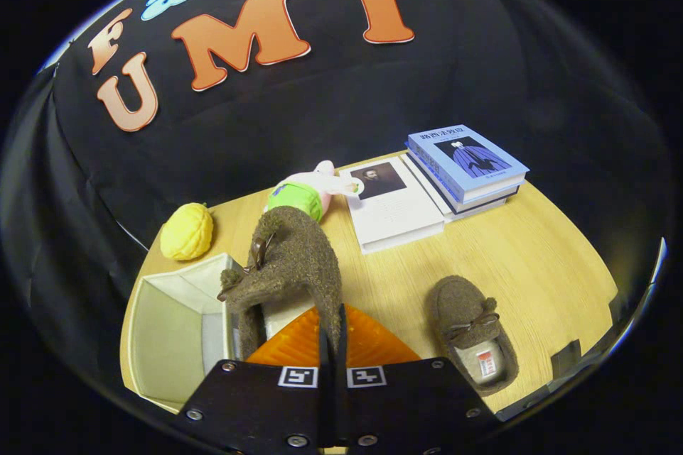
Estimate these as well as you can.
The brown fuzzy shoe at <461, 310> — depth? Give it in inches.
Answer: Close to 8.7 in.
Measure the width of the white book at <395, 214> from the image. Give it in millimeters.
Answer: I'd say 163 mm.
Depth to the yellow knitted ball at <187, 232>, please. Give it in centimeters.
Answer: Roughly 49.8 cm from the viewpoint.
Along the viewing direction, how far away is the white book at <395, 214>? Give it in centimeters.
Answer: Its depth is about 42.9 cm.
